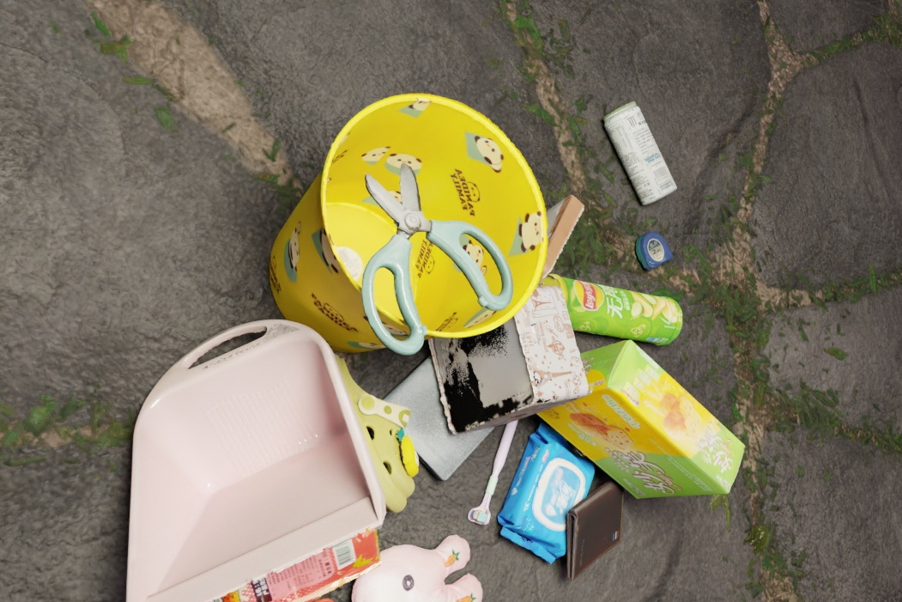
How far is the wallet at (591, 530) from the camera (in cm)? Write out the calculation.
Edges: (613, 481), (569, 578)
Physical size parallel to the image plane ≈ 13.5 cm
Apparent size = √((613 − 569)² + (578 − 481)²) = 107 px
Focal length ≈ 790 px
Depth = focal length × physical size ÷ apparent size = 790 × 13.5 ÷ 107 = 99.7 cm
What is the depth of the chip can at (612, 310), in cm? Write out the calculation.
Edges: (541, 283), (682, 312)
Physical size parallel to the image plane ≈ 19.7 cm
Apparent size = √((682 − 541)² + (312 − 283)²) = 144 px
Depth = focal length × physical size ÷ apparent size = 790 × 19.7 ÷ 144 = 108.1 cm
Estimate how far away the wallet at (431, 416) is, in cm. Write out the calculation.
Edges: (400, 382), (468, 457)
Physical size parallel to the image plane ≈ 12.0 cm
Apparent size = √((468 − 400)² + (457 − 382)²) = 101 px
Depth = focal length × physical size ÷ apparent size = 790 × 12.0 ÷ 101 = 93.9 cm
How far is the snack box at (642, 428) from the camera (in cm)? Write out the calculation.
Edges: (581, 353), (734, 482)
Physical size parallel to the image plane ≈ 23.7 cm
Apparent size = √((734 − 581)² + (482 − 353)²) = 200 px
Depth = focal length × physical size ÷ apparent size = 790 × 23.7 ÷ 200 = 93.6 cm
